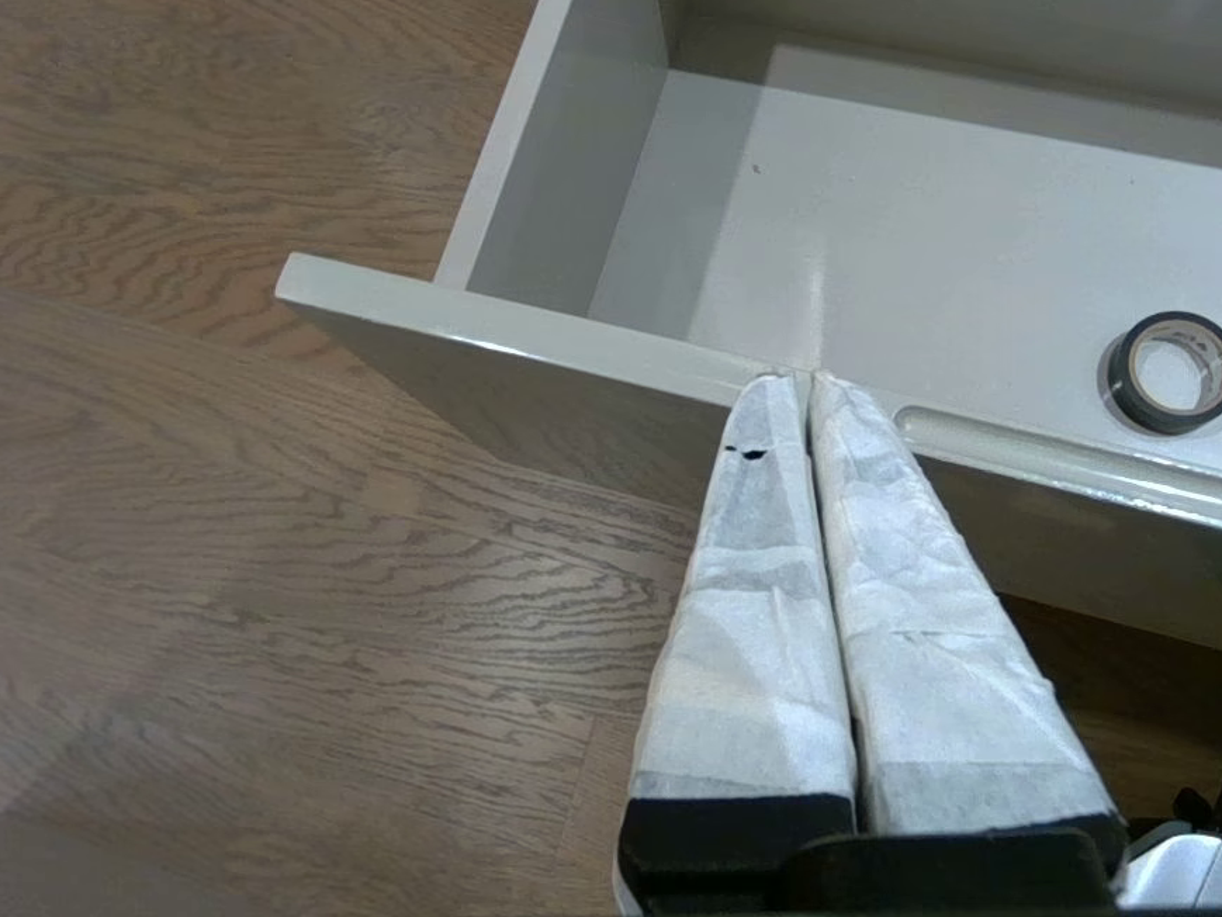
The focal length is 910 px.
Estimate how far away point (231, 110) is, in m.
1.091
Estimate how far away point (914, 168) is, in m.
0.546
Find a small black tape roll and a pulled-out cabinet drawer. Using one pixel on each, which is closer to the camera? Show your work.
Small black tape roll: pixel (1186, 329), depth ≈ 49.4 cm
Pulled-out cabinet drawer: pixel (792, 191), depth ≈ 54.9 cm
Depths: 49.4 < 54.9
Closer: small black tape roll
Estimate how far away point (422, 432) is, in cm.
95.1
